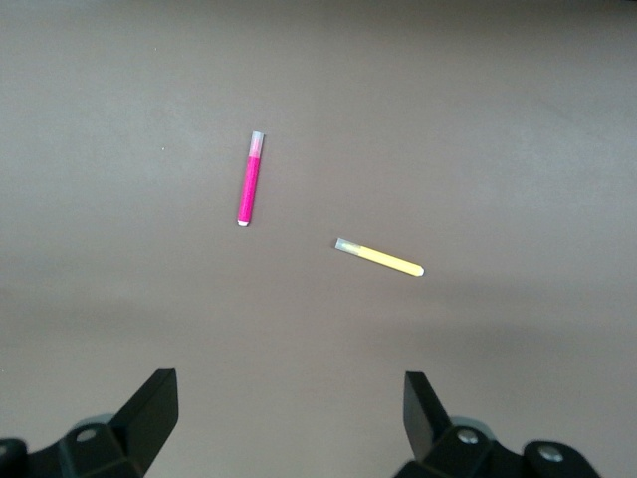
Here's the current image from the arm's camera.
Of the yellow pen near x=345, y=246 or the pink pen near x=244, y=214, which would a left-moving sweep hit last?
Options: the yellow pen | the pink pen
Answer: the pink pen
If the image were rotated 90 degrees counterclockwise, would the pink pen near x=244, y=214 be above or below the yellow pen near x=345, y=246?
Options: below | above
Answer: below
